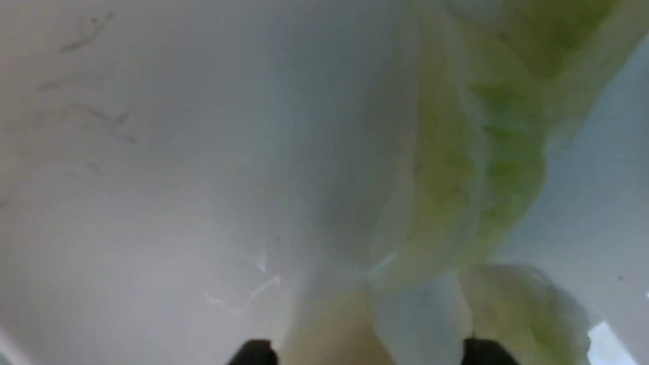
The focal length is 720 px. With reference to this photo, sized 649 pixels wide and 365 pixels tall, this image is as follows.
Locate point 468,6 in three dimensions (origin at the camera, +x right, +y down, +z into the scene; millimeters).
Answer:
(26, -31, 129)

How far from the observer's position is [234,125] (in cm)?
13.8

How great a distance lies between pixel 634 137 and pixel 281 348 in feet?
0.268

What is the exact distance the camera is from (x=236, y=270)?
0.480ft

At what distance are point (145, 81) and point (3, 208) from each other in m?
0.034

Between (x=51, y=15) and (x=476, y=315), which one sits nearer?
(x=51, y=15)

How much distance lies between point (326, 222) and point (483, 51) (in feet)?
0.148

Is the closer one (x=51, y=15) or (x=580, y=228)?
(x=51, y=15)

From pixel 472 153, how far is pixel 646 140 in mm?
44

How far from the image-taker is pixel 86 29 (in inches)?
5.08

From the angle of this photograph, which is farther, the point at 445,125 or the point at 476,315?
the point at 476,315

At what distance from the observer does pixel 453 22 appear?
12.6 cm

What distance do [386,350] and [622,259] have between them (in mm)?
54

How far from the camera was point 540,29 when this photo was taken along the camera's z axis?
0.126 meters

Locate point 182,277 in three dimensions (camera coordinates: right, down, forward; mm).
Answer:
(-28, 19, 146)

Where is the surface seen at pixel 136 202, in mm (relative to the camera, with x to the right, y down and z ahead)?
(-36, 4, 141)

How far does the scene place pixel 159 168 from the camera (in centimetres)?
13.9

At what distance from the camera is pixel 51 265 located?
0.138 metres

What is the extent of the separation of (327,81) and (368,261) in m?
0.036

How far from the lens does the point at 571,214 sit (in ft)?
0.483

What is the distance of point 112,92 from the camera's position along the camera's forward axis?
0.441 ft
